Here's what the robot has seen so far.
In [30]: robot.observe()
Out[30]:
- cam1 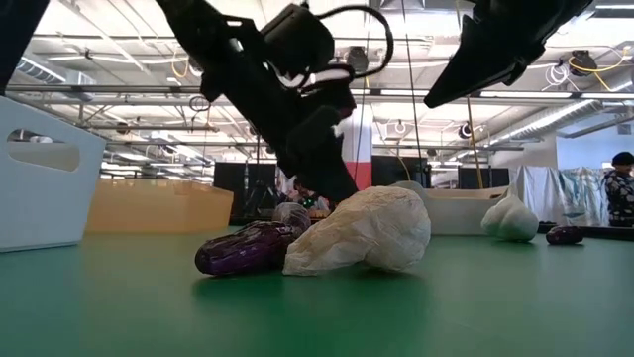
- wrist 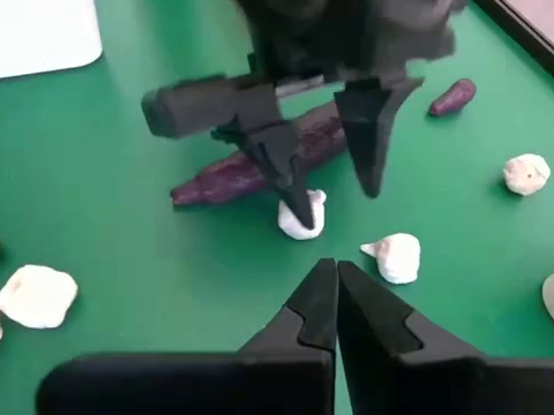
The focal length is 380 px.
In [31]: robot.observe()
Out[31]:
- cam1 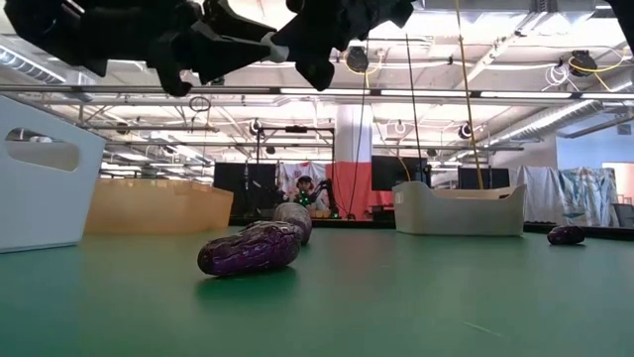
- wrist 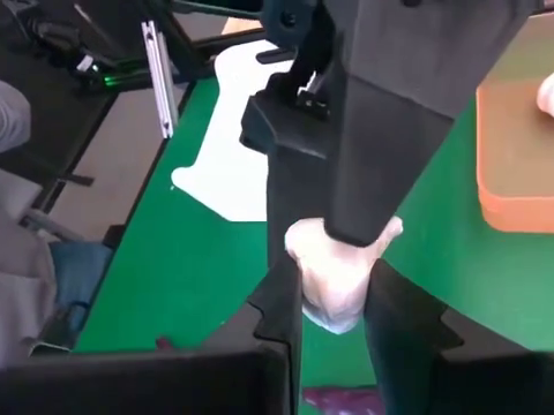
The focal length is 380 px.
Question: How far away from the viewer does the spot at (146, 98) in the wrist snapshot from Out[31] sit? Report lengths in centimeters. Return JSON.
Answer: {"result_cm": 221.8}

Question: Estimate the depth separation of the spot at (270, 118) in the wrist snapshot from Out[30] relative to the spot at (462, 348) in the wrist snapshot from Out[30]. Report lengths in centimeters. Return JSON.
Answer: {"result_cm": 12.4}

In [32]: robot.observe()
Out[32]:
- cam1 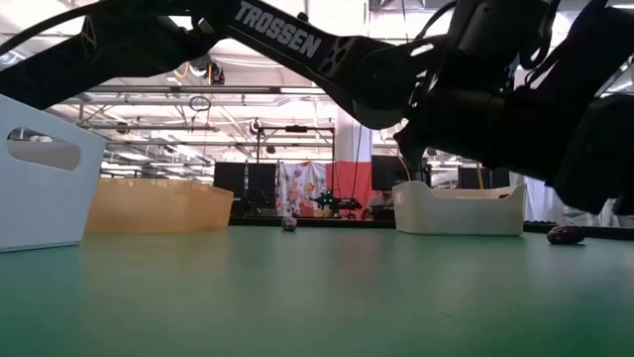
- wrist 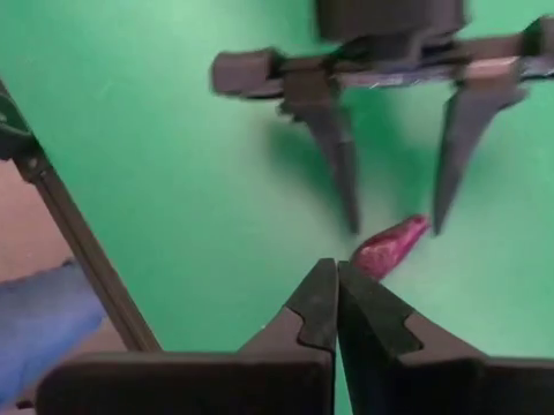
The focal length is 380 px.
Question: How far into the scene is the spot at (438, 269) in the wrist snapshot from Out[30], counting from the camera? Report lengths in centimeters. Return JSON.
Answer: {"result_cm": 26.4}

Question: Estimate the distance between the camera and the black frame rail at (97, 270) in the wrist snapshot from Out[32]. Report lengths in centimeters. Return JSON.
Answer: {"result_cm": 27.1}

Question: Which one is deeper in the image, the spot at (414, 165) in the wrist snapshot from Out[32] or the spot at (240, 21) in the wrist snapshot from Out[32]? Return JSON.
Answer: {"result": "spot at (240, 21) in the wrist snapshot from Out[32]"}

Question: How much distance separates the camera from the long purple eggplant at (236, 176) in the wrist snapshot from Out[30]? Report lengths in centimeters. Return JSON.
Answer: {"result_cm": 25.9}

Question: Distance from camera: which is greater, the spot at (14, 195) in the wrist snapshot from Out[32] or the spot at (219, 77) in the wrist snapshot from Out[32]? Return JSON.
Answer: {"result": "spot at (14, 195) in the wrist snapshot from Out[32]"}

